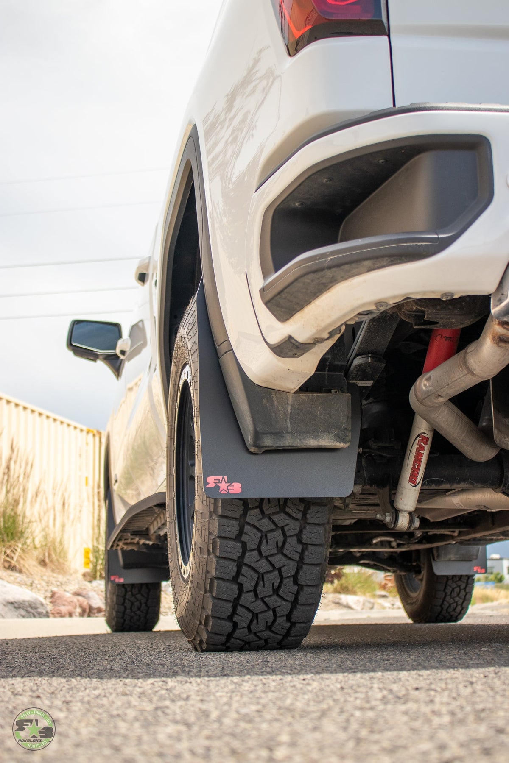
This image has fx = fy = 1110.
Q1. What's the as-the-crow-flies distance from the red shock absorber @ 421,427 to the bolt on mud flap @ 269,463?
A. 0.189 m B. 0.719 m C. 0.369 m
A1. C. 0.369 m

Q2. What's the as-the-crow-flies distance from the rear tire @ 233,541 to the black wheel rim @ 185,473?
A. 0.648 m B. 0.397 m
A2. B. 0.397 m

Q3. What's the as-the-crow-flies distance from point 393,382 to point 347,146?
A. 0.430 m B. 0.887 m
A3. B. 0.887 m

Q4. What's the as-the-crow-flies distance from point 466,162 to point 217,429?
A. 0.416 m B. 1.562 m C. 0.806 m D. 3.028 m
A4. C. 0.806 m

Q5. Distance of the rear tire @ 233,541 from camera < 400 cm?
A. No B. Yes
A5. B. Yes

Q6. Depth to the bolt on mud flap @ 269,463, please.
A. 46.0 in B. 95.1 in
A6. B. 95.1 in

